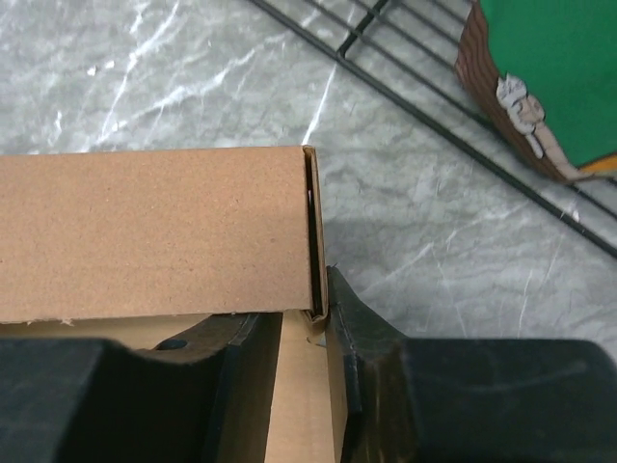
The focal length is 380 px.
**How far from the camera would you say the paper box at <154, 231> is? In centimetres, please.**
10.3

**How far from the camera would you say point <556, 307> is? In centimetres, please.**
20.1

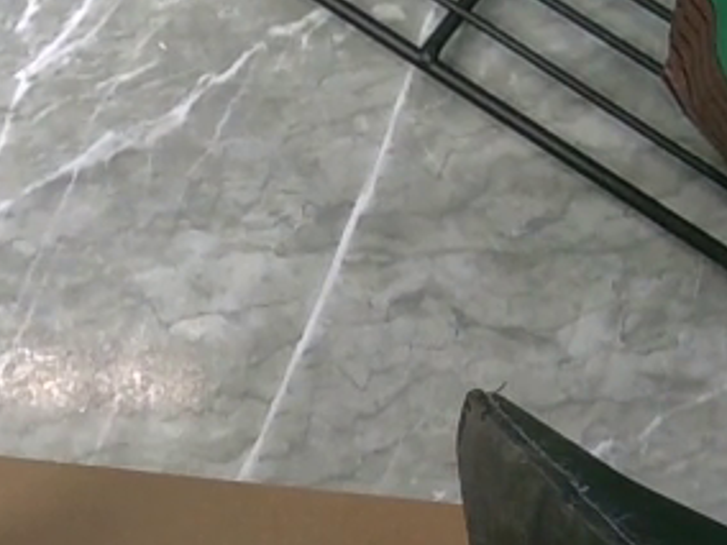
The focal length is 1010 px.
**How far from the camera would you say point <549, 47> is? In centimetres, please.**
29.0

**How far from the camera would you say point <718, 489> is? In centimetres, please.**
26.8

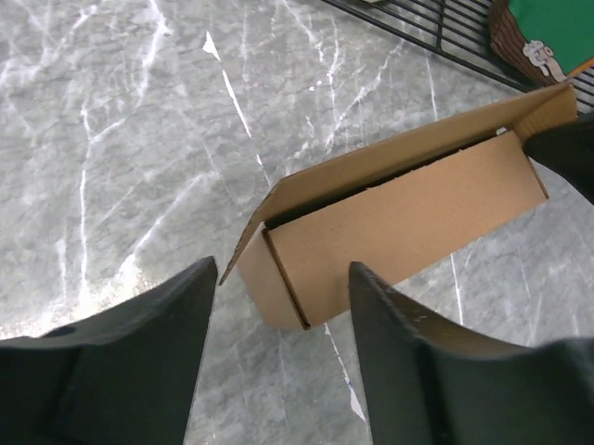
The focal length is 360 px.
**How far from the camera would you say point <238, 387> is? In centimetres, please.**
24.0

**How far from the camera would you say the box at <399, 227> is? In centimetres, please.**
18.8

